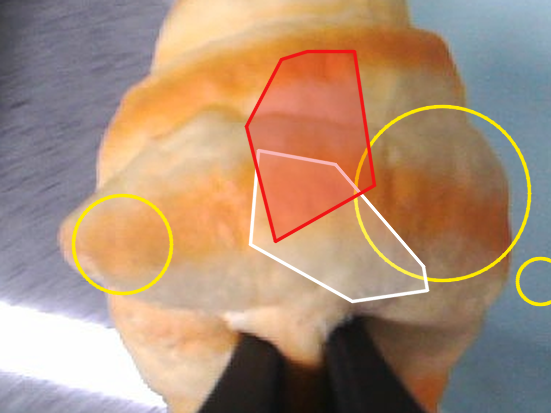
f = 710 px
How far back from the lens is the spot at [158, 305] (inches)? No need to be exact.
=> The camera depth at the spot at [158, 305] is 4 inches.
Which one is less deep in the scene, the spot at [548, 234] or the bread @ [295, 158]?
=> Of the spot at [548, 234] and the bread @ [295, 158], the shallower in depth is the bread @ [295, 158].
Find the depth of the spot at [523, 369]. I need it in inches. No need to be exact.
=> The photo places the spot at [523, 369] at a depth of 10 inches.
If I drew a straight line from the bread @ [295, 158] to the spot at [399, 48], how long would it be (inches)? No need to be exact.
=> The bread @ [295, 158] and the spot at [399, 48] are 1 inch apart.
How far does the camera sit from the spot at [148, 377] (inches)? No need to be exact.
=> From the viewpoint of this photo, the spot at [148, 377] is 5 inches away.
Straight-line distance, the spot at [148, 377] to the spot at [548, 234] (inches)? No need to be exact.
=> The spot at [148, 377] and the spot at [548, 234] sit about 7 inches from each other.
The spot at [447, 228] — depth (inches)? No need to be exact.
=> The estimated depth of the spot at [447, 228] from the camera is 4 inches.
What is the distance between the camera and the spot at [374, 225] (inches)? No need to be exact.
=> The camera is separated from the spot at [374, 225] by 4 inches.
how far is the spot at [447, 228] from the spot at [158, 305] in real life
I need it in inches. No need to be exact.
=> In the real scene, the spot at [158, 305] and the spot at [447, 228] are separated by 2 inches, point to point.
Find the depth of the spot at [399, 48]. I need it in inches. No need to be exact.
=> The spot at [399, 48] is at a depth of 5 inches.
